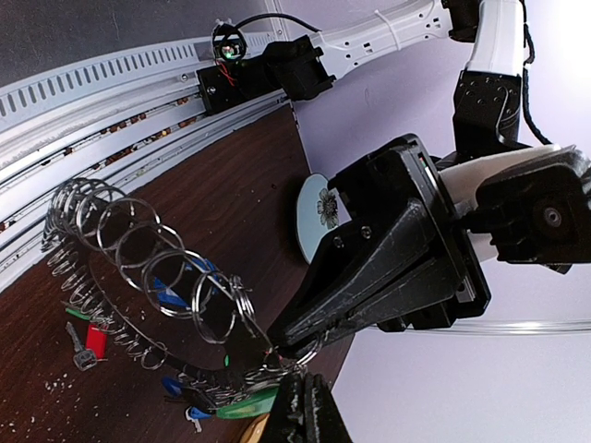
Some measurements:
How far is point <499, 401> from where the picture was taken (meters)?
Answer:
about 0.584m
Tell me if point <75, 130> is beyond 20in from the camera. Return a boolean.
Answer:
false
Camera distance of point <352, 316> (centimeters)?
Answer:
about 11.1cm
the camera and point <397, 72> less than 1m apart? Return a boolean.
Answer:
true
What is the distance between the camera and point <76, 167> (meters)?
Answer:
about 0.253m
